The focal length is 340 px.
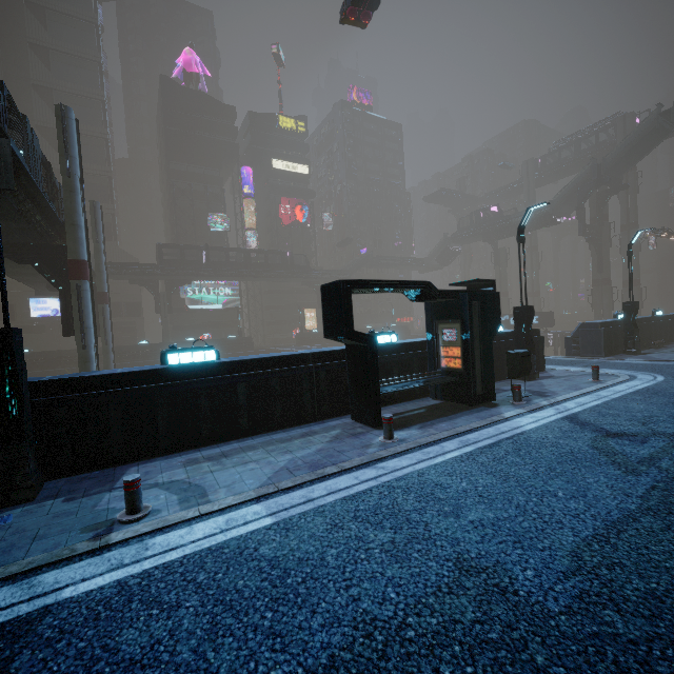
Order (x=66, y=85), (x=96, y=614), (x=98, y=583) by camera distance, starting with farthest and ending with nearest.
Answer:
(x=66, y=85), (x=98, y=583), (x=96, y=614)

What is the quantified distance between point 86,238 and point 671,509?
2457 cm

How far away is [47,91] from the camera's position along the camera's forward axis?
5106 cm

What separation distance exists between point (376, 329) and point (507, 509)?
59.3 metres

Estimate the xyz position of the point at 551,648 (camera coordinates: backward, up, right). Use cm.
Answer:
(-272, -252, 173)

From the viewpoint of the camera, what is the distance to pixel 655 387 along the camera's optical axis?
11242mm

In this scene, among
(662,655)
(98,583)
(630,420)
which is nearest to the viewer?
(662,655)

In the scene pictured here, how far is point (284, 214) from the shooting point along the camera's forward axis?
63156 millimetres

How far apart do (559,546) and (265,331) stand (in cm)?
6448

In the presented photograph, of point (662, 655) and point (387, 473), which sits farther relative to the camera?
point (387, 473)

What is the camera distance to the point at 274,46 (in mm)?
63906

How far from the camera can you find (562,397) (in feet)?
34.7

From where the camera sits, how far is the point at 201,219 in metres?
58.6

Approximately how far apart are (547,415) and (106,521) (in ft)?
32.2

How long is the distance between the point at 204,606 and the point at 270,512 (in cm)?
169

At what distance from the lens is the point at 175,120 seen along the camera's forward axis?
182 feet

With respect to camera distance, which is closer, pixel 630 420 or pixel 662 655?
pixel 662 655

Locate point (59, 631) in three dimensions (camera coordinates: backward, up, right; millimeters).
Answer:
(-3186, -2782, -2623)

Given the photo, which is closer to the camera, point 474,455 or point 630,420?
point 474,455

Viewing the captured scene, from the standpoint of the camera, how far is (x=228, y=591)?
11.6ft

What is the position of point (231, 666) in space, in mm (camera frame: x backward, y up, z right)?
(-2746, -2682, -862)

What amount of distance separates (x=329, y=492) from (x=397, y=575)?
2063 millimetres

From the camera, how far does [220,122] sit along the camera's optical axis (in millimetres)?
59000
